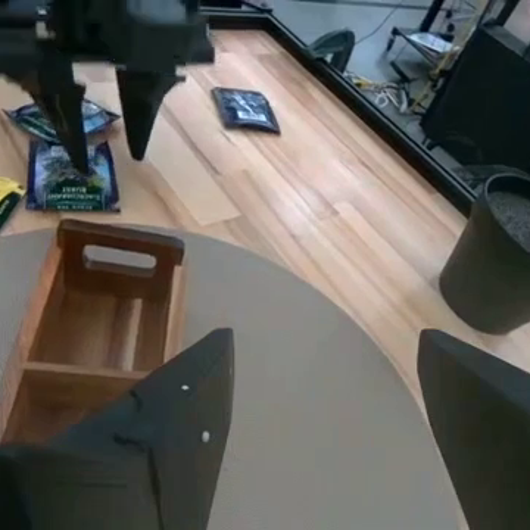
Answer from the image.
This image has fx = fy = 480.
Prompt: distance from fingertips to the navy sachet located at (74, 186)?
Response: 31.9 centimetres.

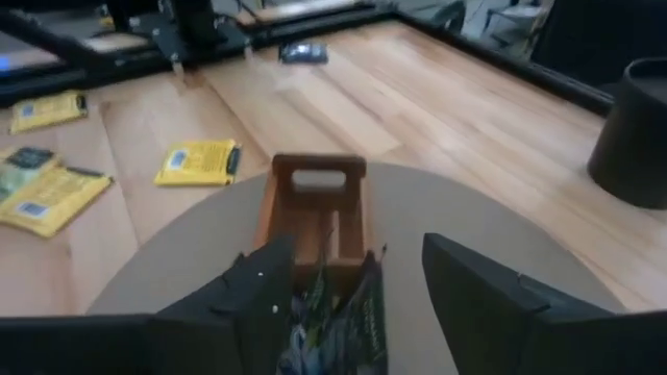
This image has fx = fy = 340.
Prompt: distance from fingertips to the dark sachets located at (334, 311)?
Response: 10.7 centimetres.

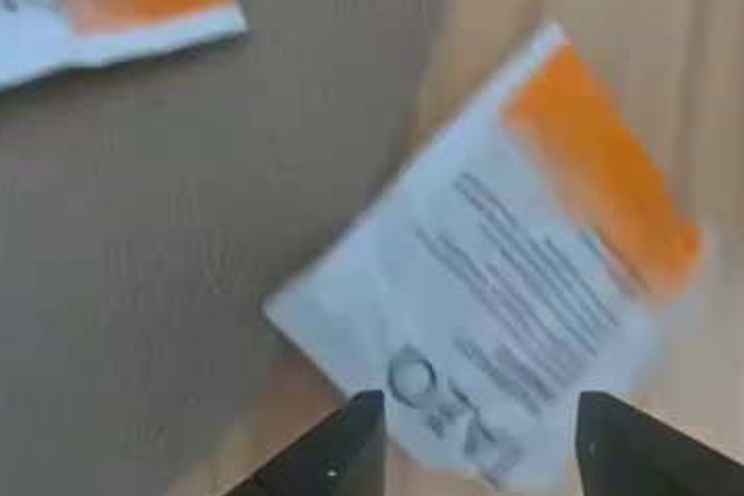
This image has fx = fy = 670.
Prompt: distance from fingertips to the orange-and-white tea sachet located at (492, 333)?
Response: 3.0 centimetres.

